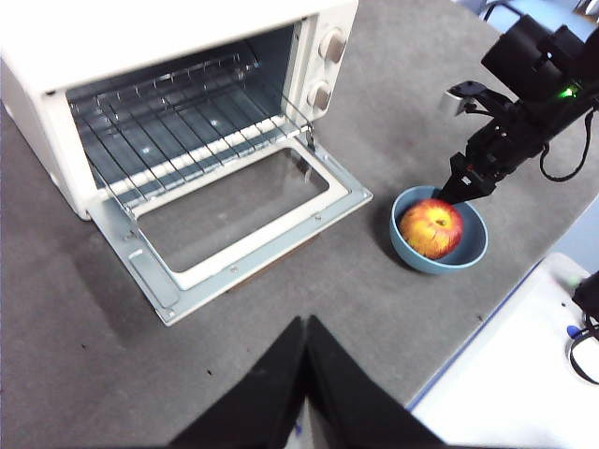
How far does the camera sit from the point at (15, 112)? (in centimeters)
45 cm

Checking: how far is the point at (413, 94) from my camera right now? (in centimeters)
75 cm

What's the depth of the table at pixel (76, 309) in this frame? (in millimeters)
436 mm

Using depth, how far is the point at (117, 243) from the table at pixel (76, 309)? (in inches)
3 in

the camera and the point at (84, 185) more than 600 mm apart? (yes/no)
no

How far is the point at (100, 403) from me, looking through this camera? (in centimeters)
39 cm

